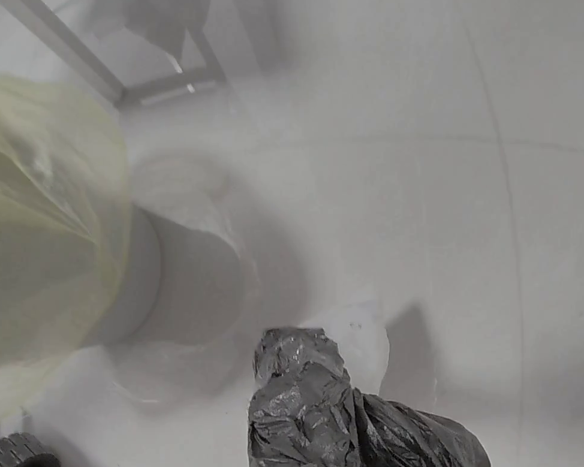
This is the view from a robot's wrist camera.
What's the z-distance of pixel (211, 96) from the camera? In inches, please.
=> Its depth is about 16.0 in.
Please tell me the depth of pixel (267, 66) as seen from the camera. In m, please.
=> I'd estimate 0.405 m.
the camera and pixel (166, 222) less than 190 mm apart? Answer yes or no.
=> no
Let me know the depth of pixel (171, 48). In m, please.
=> About 0.447 m from the camera.
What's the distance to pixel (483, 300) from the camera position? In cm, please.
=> Pixel (483, 300) sits about 29.3 cm away.
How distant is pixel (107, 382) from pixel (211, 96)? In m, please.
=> roughly 0.391 m
